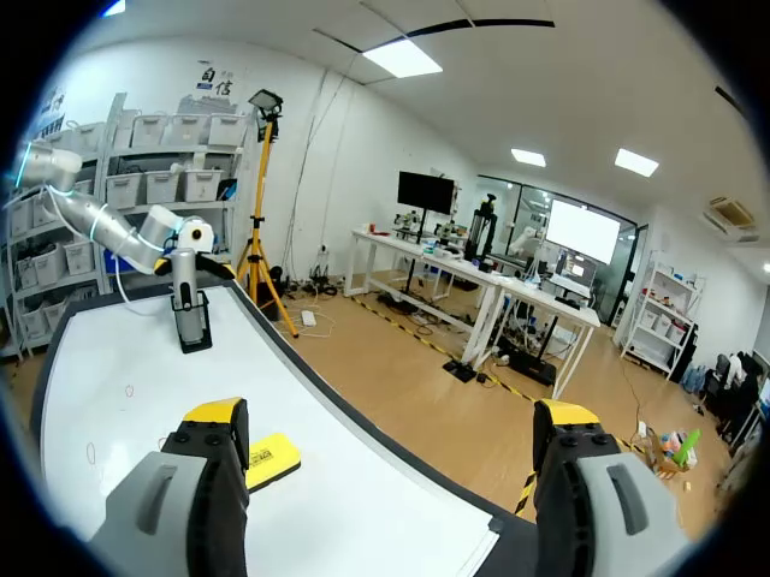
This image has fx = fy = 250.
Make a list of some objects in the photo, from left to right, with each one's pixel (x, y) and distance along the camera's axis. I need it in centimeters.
1. white storage bin: [201, 184], 131.5 cm
2. white storage bin: [227, 130], 121.0 cm
3. yellow tripod: [252, 260], 168.4 cm
4. black monitor: [434, 194], 233.6 cm
5. white screen: [593, 235], 145.2 cm

